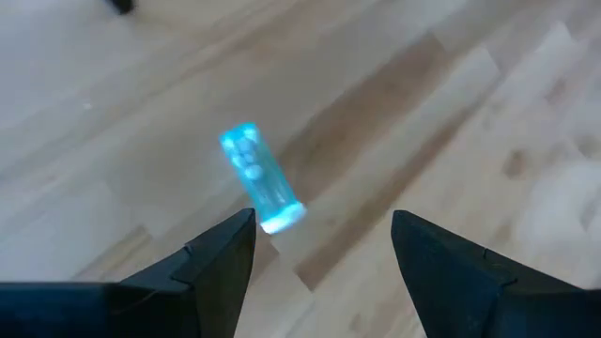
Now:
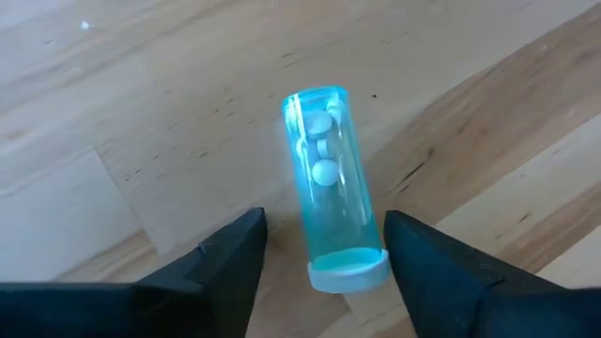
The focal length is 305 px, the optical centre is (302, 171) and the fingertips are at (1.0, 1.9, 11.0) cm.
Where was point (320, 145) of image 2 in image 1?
[247, 157]
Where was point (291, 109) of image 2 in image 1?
[226, 141]
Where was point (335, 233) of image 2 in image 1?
[271, 201]
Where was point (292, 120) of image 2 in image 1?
[227, 146]
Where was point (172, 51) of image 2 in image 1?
[144, 115]
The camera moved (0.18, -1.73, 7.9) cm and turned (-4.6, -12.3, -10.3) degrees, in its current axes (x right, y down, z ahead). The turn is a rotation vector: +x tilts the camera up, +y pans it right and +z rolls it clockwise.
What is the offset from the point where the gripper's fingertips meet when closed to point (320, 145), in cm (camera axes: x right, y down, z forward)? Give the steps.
Same point in image 1: (247, 157)
Lens distortion: small, but the parallax is too slight for a reliable depth
Estimated depth ~ 10.0 cm
Right of the camera = (x - centre x) * depth / focal length = (320 - 302) * 10.0 / 305 = 0.6 cm
Down from the camera = (y - centre y) * depth / focal length = (145 - 171) * 10.0 / 305 = -0.9 cm
Offset = (right, down, depth) - fingertips = (0.6, -0.9, 10.0) - (1.0, 1.9, 11.0) = (-0.4, -2.8, -1.0) cm
Would closing now pinch that exact spot? no
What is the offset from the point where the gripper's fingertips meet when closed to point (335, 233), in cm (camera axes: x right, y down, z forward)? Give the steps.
Same point in image 1: (271, 201)
Lens distortion: small
Corrected for the turn = (271, 201) rotated by (4.6, 12.3, 10.3) degrees = (334, 176)
Parallax in y = 176 - 233 = -57 px
Pixels from centre = 176 - 171 = 5 px
Depth = (focal length * move down - pixels from centre * move ahead) / parallax = (305 * (-1.73) - 5 * 7.9) / (-57) = (-527.65 - 39.5) / (-57) = -567.15 / (-57) = 9.9 cm
Right of the camera = (x - centre x) * depth / focal length = (335 - 302) * 9.9 / 305 = 1.1 cm
Down from the camera = (y - centre y) * depth / focal length = (233 - 171) * 9.9 / 305 = 2.0 cm
Offset = (right, down, depth) - fingertips = (1.1, 2.0, 9.9) - (1.0, 1.9, 11.0) = (0.1, 0.1, -1.1) cm
Would closing now pinch that exact spot? yes
